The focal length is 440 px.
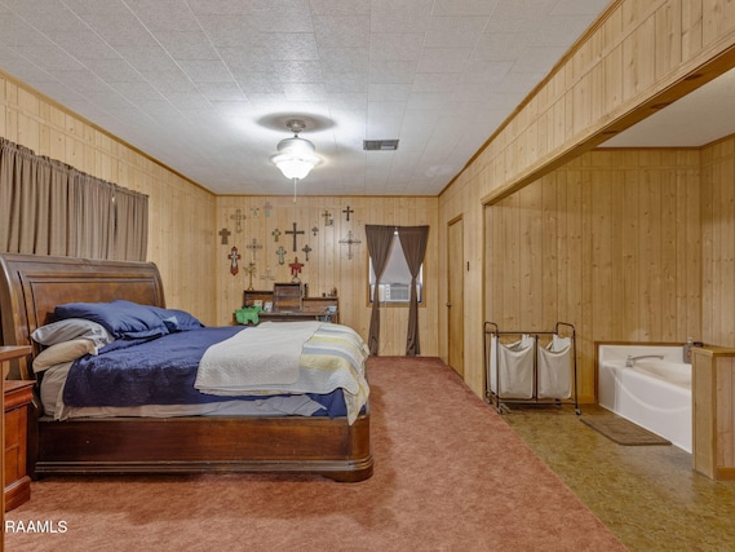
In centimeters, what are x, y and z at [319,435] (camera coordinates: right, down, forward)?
(-31, 103, 283)

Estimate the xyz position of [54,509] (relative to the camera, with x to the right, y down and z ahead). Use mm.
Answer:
(-1766, 1320, 2463)

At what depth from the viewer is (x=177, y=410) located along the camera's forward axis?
283 cm

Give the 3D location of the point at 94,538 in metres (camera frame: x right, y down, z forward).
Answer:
(-1.37, 1.32, 2.20)

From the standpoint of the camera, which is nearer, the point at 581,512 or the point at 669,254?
the point at 581,512

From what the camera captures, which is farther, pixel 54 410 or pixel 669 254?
pixel 669 254

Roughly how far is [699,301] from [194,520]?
512 centimetres

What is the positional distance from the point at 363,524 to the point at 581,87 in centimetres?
274

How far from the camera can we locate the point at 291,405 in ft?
9.30

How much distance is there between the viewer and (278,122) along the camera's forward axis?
384cm

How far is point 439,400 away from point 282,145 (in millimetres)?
3030

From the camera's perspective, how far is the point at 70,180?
3.53m

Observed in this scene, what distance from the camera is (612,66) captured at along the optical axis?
223 centimetres

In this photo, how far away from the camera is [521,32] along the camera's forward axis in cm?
245

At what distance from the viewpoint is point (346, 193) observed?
6912 millimetres

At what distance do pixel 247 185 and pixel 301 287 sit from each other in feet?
5.74

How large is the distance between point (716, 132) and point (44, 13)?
536cm

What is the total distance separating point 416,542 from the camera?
2173mm

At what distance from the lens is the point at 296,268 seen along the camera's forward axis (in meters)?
7.00

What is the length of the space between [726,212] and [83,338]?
19.0 feet

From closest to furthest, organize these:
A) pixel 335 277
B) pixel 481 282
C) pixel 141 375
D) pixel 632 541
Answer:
pixel 632 541, pixel 141 375, pixel 481 282, pixel 335 277

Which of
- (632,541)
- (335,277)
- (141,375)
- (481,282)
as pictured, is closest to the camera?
(632,541)
